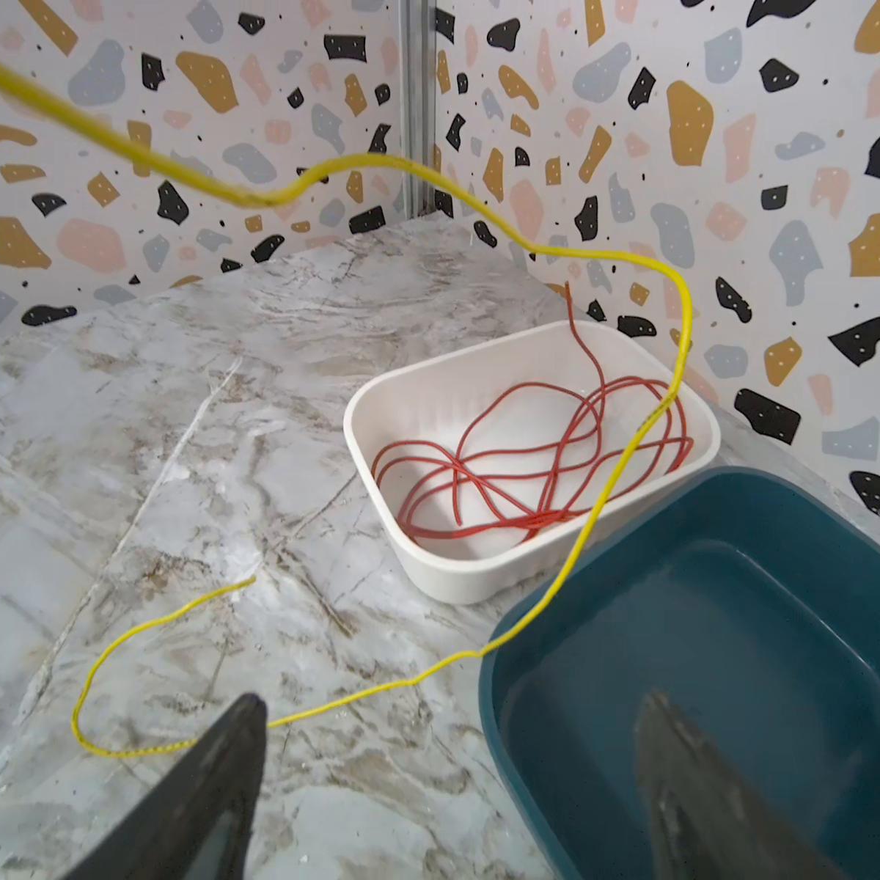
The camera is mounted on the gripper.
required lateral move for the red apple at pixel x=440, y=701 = not found
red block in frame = NO
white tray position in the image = x=446, y=570
